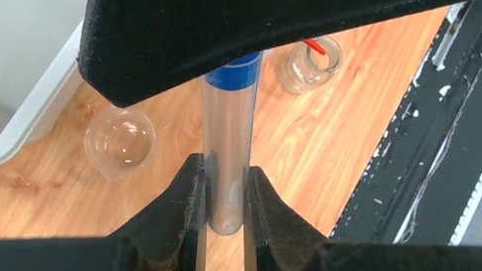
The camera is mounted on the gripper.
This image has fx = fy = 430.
Q: What's the left-right separation from the fingertips to the test tube at (x=229, y=84)?
A: 0.1 cm right
Q: Depth estimate for the test tube at (x=229, y=84), please.
A: 8.9 cm
